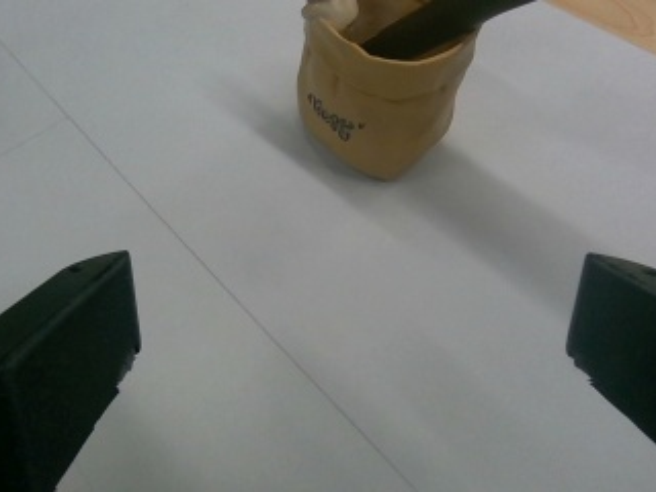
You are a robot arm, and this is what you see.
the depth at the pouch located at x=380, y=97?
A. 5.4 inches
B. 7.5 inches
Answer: B
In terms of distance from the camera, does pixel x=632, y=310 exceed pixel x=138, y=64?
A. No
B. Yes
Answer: A
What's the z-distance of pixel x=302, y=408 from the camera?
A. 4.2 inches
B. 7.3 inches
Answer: B
